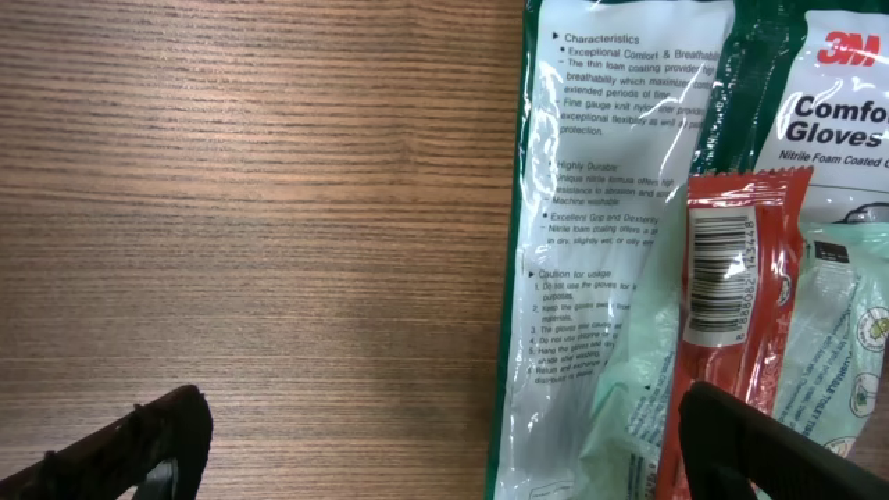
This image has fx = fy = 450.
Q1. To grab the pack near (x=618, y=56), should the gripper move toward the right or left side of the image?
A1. Right.

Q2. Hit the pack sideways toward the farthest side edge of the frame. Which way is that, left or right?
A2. Left.

